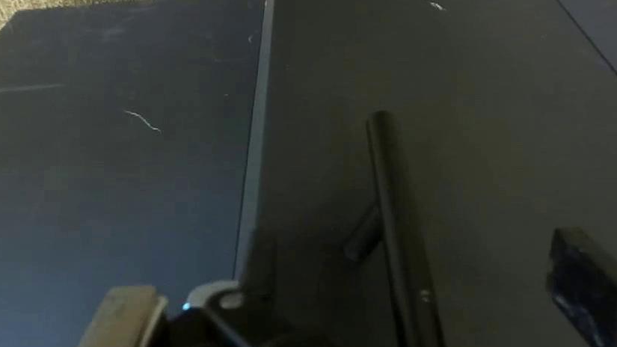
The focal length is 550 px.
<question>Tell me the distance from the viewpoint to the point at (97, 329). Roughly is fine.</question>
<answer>About 0.11 meters</answer>
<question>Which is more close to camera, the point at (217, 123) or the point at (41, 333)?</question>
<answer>The point at (41, 333)</answer>
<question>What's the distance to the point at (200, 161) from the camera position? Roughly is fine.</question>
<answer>About 0.43 meters</answer>
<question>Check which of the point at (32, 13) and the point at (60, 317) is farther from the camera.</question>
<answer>The point at (32, 13)</answer>
